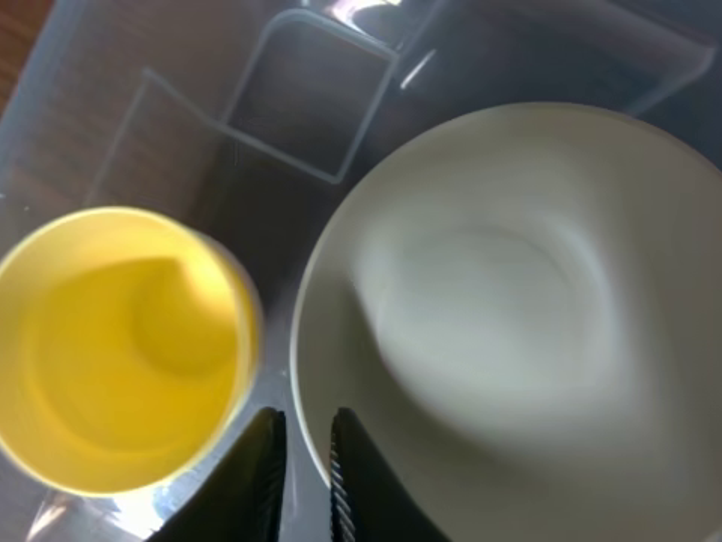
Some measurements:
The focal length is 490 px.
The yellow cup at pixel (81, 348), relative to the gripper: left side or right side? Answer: Left, as far as I can tell.
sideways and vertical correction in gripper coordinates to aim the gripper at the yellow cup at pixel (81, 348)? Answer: It's 8.1 centimeters to the left and 2.9 centimeters down in the gripper's frame.
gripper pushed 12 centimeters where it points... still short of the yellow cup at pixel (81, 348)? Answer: no
